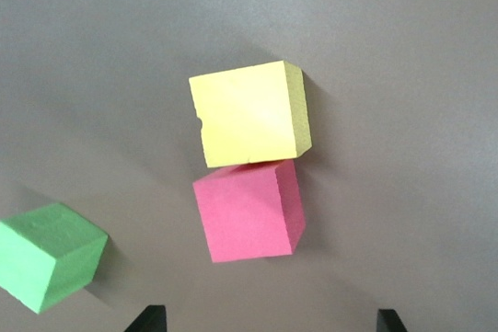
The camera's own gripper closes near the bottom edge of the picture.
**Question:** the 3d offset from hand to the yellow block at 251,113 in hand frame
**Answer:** Roughly 0.7 inches left, 4.2 inches up and 2.7 inches forward.

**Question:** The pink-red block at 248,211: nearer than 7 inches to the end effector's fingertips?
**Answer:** yes

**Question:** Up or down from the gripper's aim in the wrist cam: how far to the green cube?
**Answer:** 0.1 inches up.

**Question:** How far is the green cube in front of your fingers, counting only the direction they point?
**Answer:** 4.8 inches in the pointing direction.

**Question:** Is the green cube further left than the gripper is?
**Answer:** yes

